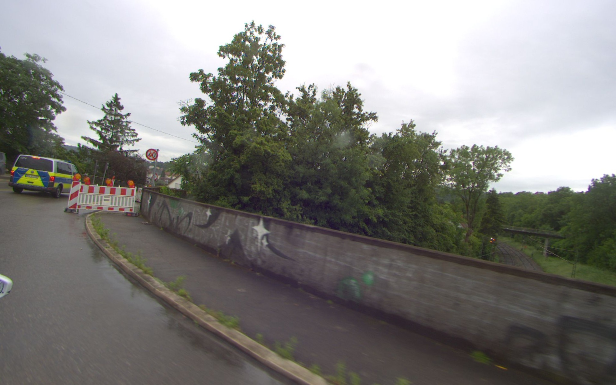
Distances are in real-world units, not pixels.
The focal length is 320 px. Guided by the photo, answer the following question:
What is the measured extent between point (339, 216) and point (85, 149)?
36.8 metres

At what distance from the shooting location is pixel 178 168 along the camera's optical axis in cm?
1984

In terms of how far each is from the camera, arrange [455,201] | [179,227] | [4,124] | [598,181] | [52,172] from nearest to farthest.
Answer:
[179,227], [52,172], [4,124], [455,201], [598,181]

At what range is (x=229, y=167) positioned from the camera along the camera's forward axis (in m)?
21.3

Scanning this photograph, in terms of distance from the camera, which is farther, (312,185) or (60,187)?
(312,185)

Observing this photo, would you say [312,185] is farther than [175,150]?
Yes

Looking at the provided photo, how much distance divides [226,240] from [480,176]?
51.3 meters

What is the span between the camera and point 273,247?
5592mm

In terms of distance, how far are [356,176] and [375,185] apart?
16.3 ft

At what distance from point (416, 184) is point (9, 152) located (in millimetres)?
38269

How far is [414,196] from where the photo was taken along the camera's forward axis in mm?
32228

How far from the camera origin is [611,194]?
5610 centimetres

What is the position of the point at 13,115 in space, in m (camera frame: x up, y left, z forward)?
(6.77, 24.12, 25.83)

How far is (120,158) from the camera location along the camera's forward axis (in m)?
39.1

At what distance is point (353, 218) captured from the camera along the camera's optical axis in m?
24.1

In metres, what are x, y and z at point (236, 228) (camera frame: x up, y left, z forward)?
(-0.55, 1.49, 6.45)

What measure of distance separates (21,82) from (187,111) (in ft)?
47.7

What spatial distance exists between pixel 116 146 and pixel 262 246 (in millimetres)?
48793

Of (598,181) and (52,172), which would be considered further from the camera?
(598,181)

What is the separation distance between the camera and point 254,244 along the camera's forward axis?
6008 mm

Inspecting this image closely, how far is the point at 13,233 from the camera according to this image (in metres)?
7.09

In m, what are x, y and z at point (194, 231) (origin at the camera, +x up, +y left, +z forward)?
(-0.72, 2.81, 7.75)

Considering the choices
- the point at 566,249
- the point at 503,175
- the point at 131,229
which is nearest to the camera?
the point at 131,229
